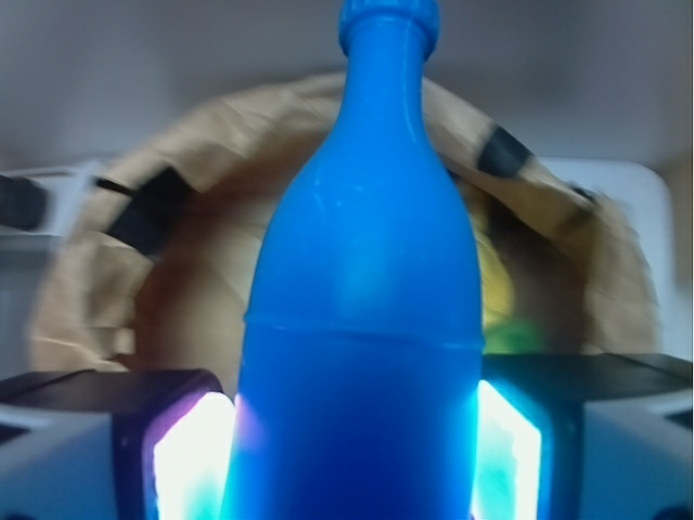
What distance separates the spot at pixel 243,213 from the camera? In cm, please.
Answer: Estimated at 22.8cm.
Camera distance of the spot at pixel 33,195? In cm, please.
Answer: 24.3cm.
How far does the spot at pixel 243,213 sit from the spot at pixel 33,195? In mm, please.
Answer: About 162mm.
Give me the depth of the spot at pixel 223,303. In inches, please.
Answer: I'd estimate 8.9in.
